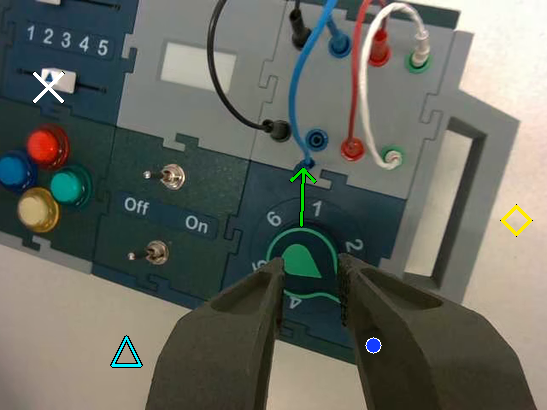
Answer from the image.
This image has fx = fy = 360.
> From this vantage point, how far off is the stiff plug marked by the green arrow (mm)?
219 millimetres
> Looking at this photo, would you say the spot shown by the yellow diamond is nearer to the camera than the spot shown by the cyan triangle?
yes
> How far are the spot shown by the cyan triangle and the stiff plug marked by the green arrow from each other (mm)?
279 millimetres
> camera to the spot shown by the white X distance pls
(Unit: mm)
257 millimetres
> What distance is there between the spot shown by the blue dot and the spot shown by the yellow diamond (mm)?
228 millimetres
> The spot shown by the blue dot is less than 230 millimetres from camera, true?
yes
